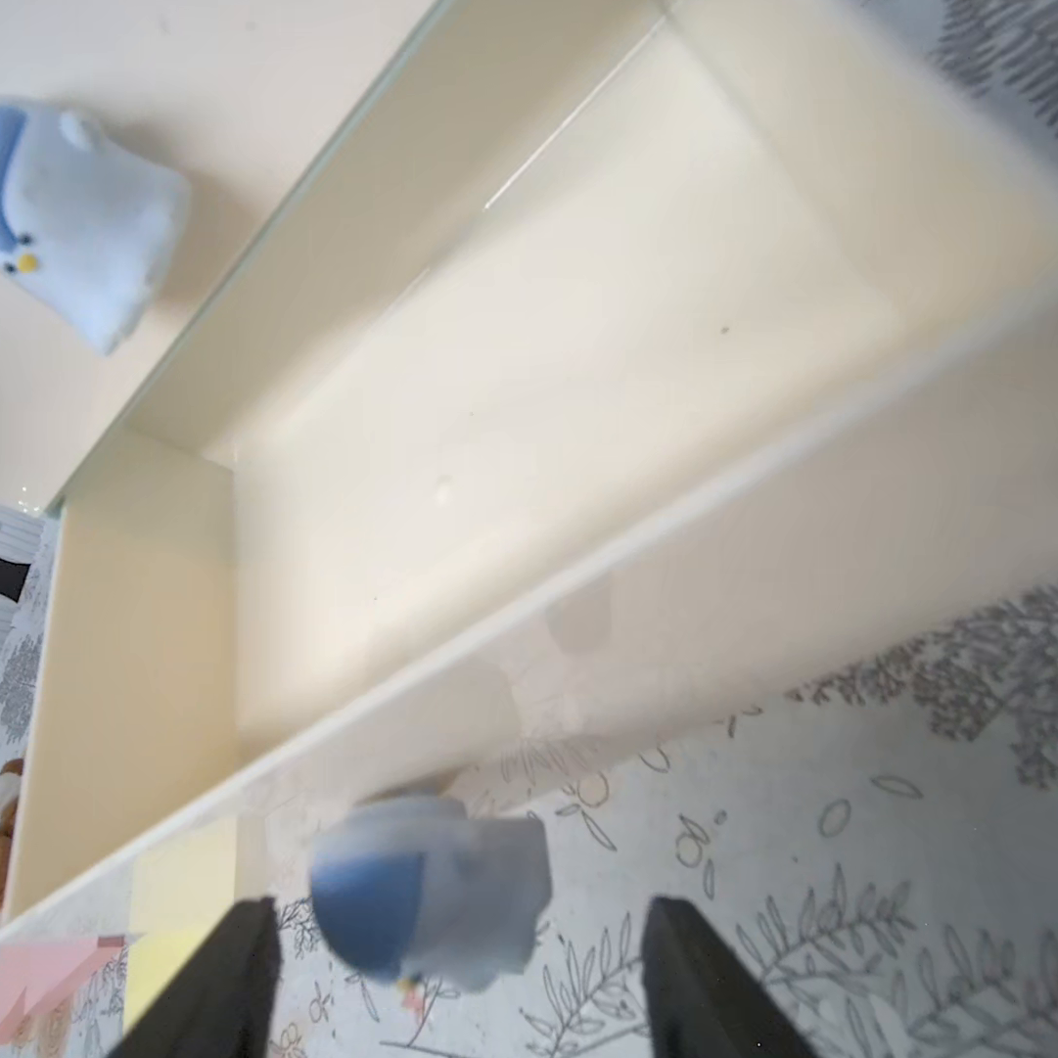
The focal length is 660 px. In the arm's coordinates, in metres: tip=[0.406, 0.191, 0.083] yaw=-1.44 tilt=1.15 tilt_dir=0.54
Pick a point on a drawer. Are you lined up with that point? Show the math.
Drawer: at (648, 387)
Spot straight below the gripper: (464, 936)
Gap right in the picture ≈ 0.039 m
Gap up in the picture ≈ 0.079 m
Picture right, in the arm's axes = (cos(yaw), sin(yaw)) = (cos(-1.44), sin(-1.44)) = (0.130, -0.991)
Picture up, in the arm's axes = (-sin(yaw), cos(yaw)) = (0.991, 0.130)
Move = gap right × picture right + gap up × picture up = 0.039 × (0.130, -0.991) + 0.079 × (0.991, 0.130) = (0.083, -0.028) m
Target = tip + move = (0.406, 0.191) + (0.083, -0.028) = (0.489, 0.163) m
Distance to move = √(0.083² + (-0.028)²) = 0.088 m
Lined up (within 0.02 m)? 0.088 ≥ 0.02, so no
